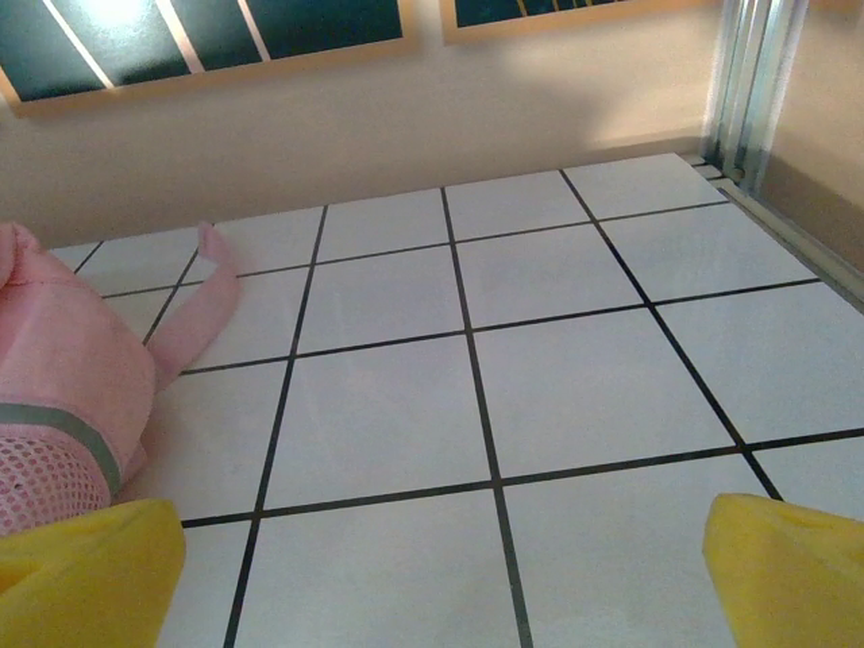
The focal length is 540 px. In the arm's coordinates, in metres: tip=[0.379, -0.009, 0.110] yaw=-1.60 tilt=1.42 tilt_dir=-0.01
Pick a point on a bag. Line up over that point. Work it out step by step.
Bag: at (56, 365)
Going straight down, the gripper lands: below the picture
Gap right in the picture ≈ -0.150 m
Gap up in the picture ≈ 0.100 m
Picture right, in the arm's axes = (cos(yaw), sin(yaw)) = (cos(-1.60), sin(-1.60)) = (-0.029, -1.000)
Picture up, in the arm's axes = (-sin(yaw), cos(yaw)) = (1.000, -0.029)
Move = gap right * picture right + gap up * picture up = -0.150 * (-0.029, -1.000) + 0.100 * (1.000, -0.029) = (0.104, 0.147) m
Goal = tip + move = (0.379, -0.009) + (0.104, 0.147) = (0.483, 0.138) m
Distance to move = sqrt(0.104^2 + 0.147^2) = 0.180 m
Lined up to begin with (within 0.02 m)? 0.180 >= 0.02, so no
